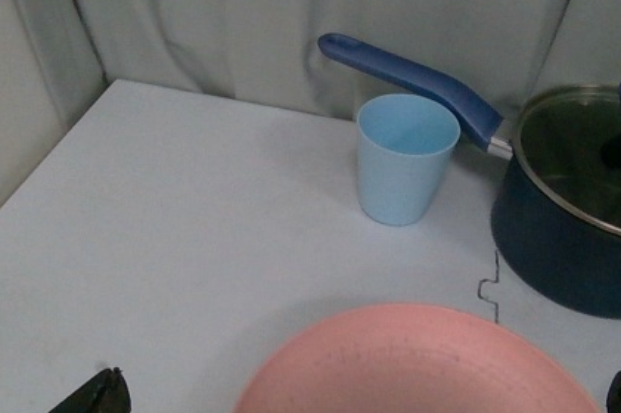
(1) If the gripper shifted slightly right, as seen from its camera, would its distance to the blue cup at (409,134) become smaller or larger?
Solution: smaller
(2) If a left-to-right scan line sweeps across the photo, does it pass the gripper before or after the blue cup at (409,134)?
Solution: before
